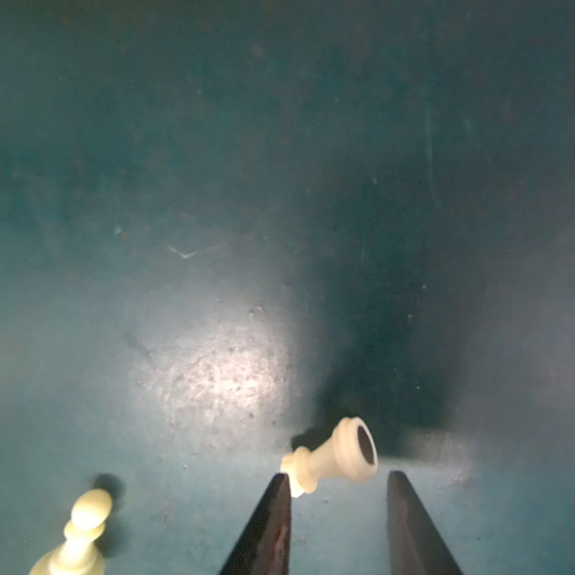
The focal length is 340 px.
Determine the displacement, expressed in the gripper frame, that brings the fingertips to the white pawn @ (69, 570). Report lengths in mm. Reply in plain English.
88 mm to the left, 39 mm down and 2 mm forward, gripper frame.
